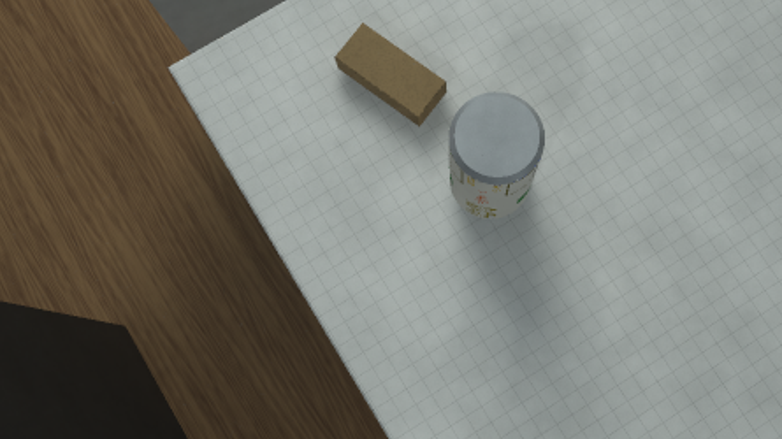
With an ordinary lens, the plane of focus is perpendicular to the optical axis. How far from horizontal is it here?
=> 13°
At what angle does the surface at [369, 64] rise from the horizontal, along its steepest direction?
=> 0°
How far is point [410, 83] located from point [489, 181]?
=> 154 mm
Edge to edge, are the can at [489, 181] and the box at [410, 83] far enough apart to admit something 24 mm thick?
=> Yes
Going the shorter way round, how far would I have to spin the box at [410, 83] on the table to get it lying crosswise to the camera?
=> 37°
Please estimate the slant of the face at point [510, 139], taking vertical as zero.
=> 90°
